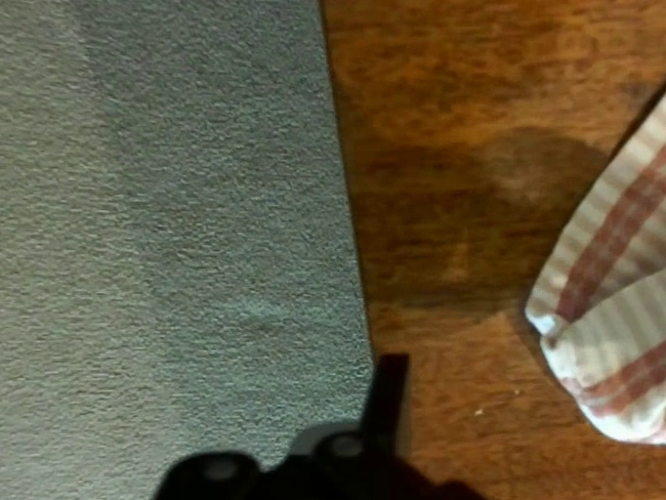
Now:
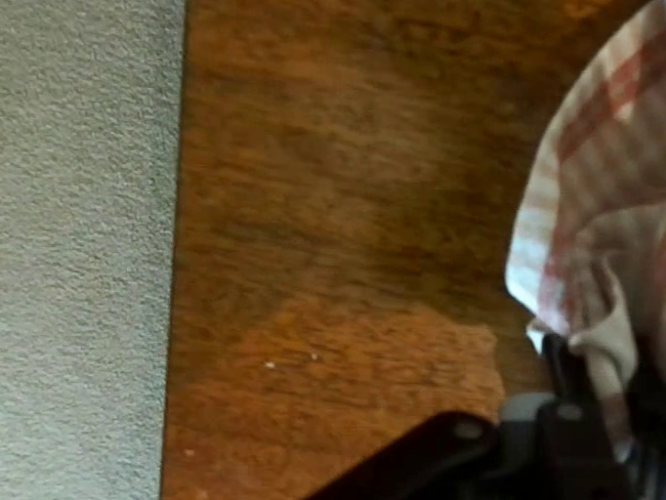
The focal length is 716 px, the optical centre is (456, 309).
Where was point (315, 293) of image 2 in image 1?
[506, 334]
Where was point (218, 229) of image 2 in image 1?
[405, 304]
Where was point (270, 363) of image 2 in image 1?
[478, 411]
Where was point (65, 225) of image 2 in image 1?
[77, 351]
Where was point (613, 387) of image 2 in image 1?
moved
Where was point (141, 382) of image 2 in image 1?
hidden
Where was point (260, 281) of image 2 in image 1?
[452, 338]
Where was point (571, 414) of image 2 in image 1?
on the gripper
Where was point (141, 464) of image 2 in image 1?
out of view
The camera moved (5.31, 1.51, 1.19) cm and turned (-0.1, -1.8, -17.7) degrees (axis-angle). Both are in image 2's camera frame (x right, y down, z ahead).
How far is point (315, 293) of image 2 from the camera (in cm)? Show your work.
Match in image 1: (506, 334)
Lens distortion: small
Corrected for the turn = (506, 334) rotated by (0.1, 1.8, 17.7) degrees = (518, 350)
Shift in x = 518 − 315 = 203 px
Pixels from centre = 518 − 456 = 62 px
Depth = (focal length × move right − pixels from centre × move ahead) / shift = (716 × 5.31 − 62 × 1.19) / 203 = (3801.96 − 73.78) / 203 = 3728.18 / 203 = 18.4 cm
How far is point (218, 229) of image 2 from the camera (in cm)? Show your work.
Match in image 1: (405, 304)
Lens distortion: small
Corrected for the turn = (405, 304) rotated by (0.1, 1.8, 17.7) degrees = (431, 291)
Shift in x = 431 − 218 = 213 px
Pixels from centre = 431 − 456 = -25 px
Depth = (focal length × move right − pixels from centre × move ahead) / shift = (716 × 5.31 − (-25) × 1.19) / 213 = (3801.96 − (-29.75)) / 213 = 3831.71 / 213 = 18.0 cm
